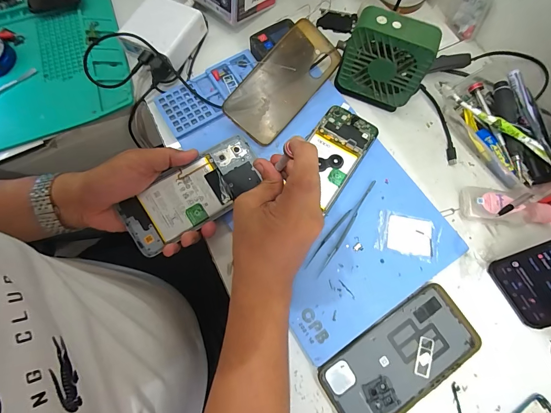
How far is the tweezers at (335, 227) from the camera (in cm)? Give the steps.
Opposite edges: (374, 180), (305, 268)
Actual size across the line of sight ≈ 13.1 cm
Apparent size = √((374 - 305)² + (268 - 180)²) = 112 px
Focal length ≈ 310 px
Distance from the camera = focal length × actual size / apparent size = 310 × 13.1 / 112 = 36.3 cm
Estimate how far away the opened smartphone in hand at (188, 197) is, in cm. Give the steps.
Opposite edges: (128, 233), (255, 157)
Actual size across the line of sight ≈ 17.0 cm
Apparent size = √((255 - 128)² + (233 - 157)²) = 148 px
Distance from the camera = focal length × actual size / apparent size = 310 × 17.0 / 148 = 35.6 cm
